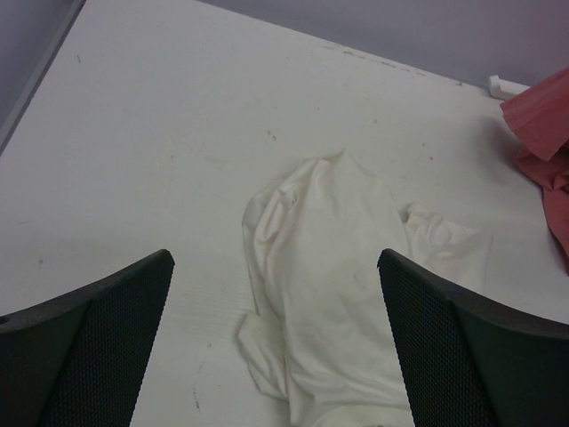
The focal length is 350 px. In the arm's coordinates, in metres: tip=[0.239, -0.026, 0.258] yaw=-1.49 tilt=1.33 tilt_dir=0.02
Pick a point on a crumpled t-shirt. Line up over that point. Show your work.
Crumpled t-shirt: pixel (329, 250)
Going straight down, the gripper lands at: (219, 347)
Error right in the image ≈ 0.101 m
Error up in the image ≈ 0.093 m
Image right, in the arm's axes = (cos(yaw), sin(yaw)) = (cos(-1.49), sin(-1.49)) = (0.081, -0.997)
Image up, in the arm's axes = (-sin(yaw), cos(yaw)) = (0.997, 0.081)
Move = error right × image right + error up × image up = 0.101 × (0.081, -0.997) + 0.093 × (0.997, 0.081) = (0.101, -0.093) m
Target = tip + move = (0.239, -0.026) + (0.101, -0.093) = (0.340, -0.119) m
Length of the move = √(0.101² + (-0.093)²) = 0.137 m
Lined up before moving (within 0.02 m)? 0.137 ≥ 0.02, so no
